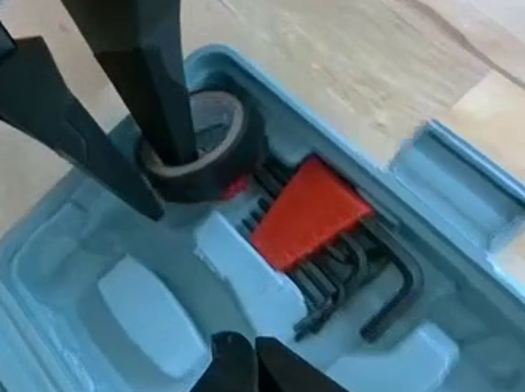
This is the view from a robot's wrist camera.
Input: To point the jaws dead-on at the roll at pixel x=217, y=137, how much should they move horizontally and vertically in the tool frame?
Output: left by 8 millimeters, then up by 37 millimeters
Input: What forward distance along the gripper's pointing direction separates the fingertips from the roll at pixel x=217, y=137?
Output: 89 millimeters
